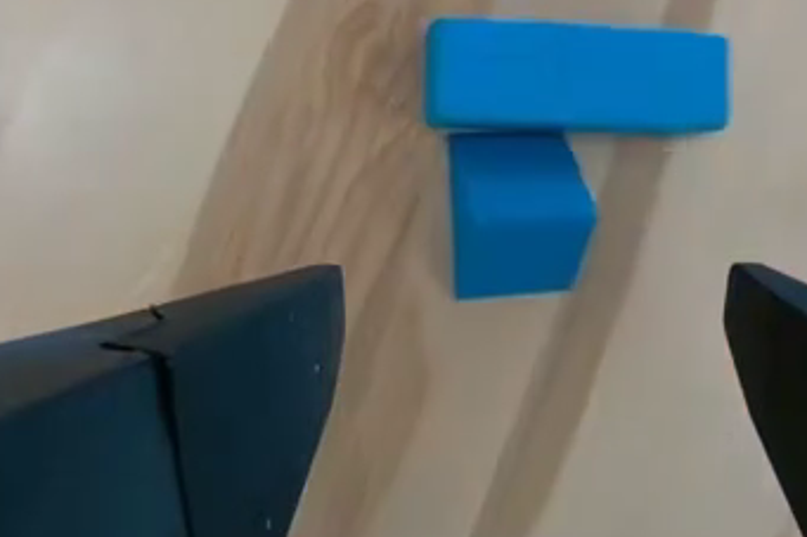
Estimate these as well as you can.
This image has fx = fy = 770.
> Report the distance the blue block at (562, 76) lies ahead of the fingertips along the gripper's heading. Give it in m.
0.08 m
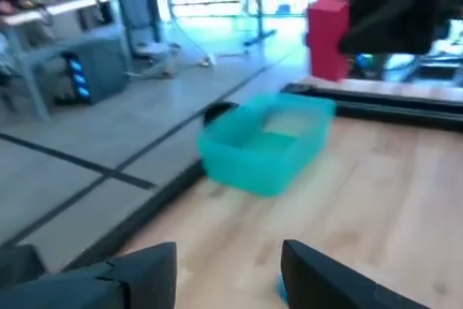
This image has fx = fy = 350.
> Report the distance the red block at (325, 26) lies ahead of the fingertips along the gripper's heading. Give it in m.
0.20 m
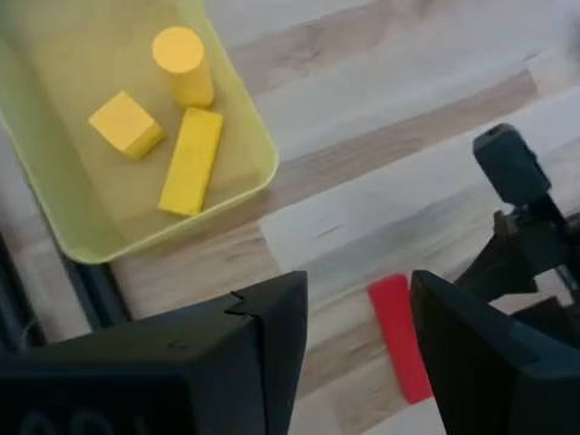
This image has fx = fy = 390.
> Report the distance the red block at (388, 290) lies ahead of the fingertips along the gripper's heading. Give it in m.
0.17 m
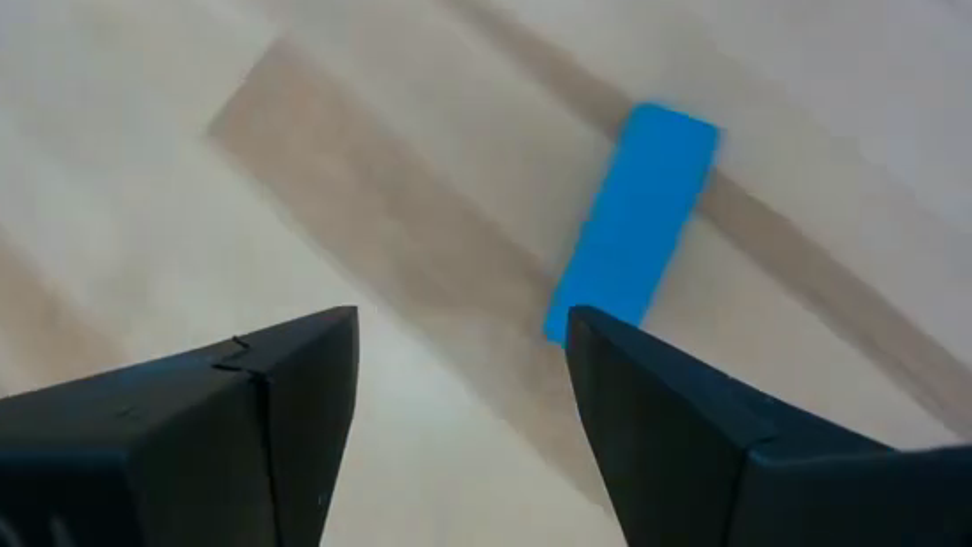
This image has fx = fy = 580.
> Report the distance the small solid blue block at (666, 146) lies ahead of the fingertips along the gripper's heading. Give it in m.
0.07 m
